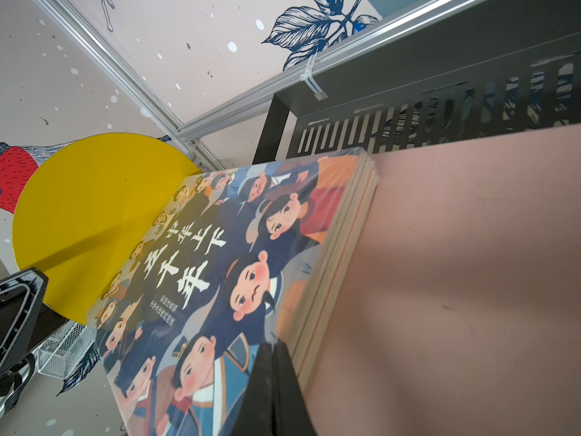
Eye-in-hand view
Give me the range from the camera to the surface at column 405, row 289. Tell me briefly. Approximately 11.0 cm.
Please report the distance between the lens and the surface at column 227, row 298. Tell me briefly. Estimated at 12.7 cm.
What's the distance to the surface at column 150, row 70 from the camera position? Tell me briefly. 51.7 cm or so.
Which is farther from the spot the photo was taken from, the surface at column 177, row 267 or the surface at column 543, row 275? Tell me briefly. the surface at column 177, row 267
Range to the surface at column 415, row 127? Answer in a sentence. It's roughly 25.9 cm from the lens.
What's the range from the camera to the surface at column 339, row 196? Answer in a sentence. I'd say 12.2 cm.
